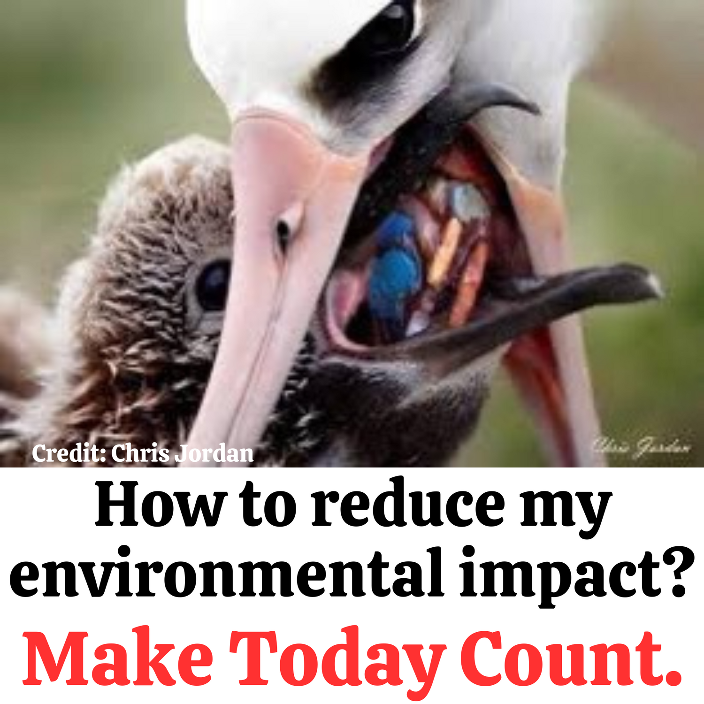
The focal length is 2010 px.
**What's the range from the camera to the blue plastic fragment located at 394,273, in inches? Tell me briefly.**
Maybe 19.9 inches.

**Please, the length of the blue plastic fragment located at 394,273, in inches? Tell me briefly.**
About 1.2 inches.

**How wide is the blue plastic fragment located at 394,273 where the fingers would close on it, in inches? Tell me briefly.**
Looks like 0.5 inches.

